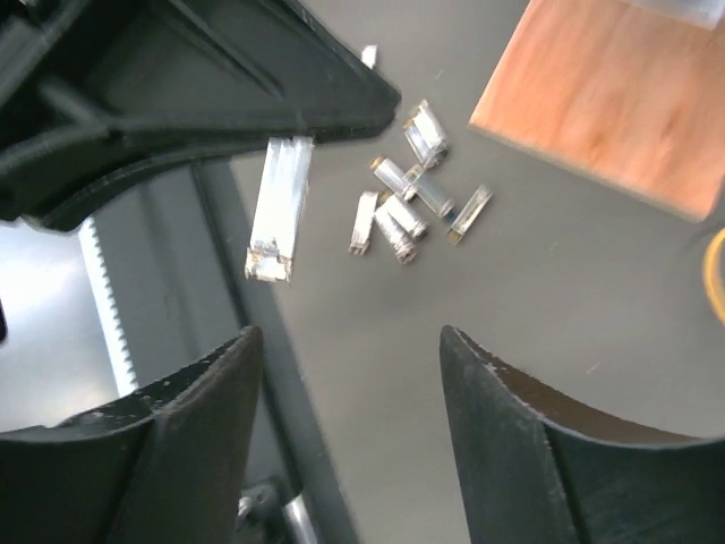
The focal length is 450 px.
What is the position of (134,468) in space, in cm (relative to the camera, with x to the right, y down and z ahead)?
(-3.2, 2.7, 6.1)

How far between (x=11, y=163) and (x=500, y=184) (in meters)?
0.374

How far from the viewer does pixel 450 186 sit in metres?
0.414

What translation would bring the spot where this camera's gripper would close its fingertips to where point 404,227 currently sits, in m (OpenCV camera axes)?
(0.043, -0.064, 0.258)

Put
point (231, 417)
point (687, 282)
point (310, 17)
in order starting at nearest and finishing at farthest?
point (231, 417) < point (310, 17) < point (687, 282)

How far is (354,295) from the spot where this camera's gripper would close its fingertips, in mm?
260

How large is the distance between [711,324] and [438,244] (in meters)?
0.239

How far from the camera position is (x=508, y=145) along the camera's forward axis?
1.358ft

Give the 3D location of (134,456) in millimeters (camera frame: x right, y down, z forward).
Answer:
(-32, 25, 61)

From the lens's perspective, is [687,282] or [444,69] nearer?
[687,282]

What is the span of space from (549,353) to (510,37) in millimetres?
302

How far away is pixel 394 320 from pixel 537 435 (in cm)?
33.2

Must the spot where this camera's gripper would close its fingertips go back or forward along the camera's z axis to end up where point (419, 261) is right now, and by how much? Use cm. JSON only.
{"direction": "forward", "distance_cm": 25.7}

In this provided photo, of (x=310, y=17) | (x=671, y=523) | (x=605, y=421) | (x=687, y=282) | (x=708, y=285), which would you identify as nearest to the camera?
(x=671, y=523)

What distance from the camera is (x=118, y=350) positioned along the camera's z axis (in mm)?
422

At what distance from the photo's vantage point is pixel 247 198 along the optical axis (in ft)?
1.434

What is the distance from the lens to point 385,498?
0.379 metres

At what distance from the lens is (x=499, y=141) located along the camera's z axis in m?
0.416

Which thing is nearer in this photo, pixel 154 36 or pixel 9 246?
pixel 154 36

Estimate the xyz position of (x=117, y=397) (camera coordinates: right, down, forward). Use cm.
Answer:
(-23.5, 11.6, 42.1)

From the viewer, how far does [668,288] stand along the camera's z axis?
37.9 cm

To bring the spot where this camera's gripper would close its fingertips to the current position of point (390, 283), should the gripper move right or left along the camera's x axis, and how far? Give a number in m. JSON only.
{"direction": "right", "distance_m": 0.029}

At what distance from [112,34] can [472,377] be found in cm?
13.3

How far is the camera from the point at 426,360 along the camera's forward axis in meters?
0.393

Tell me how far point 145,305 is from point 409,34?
374 mm

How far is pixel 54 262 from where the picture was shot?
1.478ft

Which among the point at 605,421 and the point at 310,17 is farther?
the point at 310,17
